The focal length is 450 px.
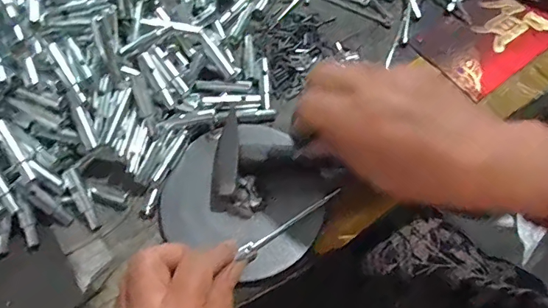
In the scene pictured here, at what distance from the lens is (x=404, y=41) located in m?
0.42

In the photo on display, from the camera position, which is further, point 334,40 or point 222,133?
point 334,40

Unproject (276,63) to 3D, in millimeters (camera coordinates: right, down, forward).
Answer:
(2, -82, 409)

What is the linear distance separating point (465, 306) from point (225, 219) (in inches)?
9.52

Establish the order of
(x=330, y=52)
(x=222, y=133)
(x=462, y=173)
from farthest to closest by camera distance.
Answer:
(x=330, y=52)
(x=222, y=133)
(x=462, y=173)

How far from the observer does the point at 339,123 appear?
268 mm

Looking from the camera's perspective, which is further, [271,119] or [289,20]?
[289,20]

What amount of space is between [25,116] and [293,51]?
230 millimetres

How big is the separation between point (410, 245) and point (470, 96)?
0.15 meters

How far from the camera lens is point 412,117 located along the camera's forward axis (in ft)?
0.84

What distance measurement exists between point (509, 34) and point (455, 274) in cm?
22.9

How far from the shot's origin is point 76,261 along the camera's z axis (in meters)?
0.34

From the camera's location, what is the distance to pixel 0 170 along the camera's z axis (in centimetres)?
33.9

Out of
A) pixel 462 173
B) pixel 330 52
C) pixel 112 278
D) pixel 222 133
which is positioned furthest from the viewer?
pixel 330 52

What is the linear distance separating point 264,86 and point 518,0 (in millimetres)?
267

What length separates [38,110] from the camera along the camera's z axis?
34.8 centimetres

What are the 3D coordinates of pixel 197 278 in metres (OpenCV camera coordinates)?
(-0.047, 0.077, 0.275)

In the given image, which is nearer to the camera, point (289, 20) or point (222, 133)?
point (222, 133)

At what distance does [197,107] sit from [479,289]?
0.31 m

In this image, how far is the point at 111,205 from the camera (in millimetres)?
357

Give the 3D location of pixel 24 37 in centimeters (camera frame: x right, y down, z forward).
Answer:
(-18.9, -8.8, 34.0)

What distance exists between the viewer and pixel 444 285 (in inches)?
16.45

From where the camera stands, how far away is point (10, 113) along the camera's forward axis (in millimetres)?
350
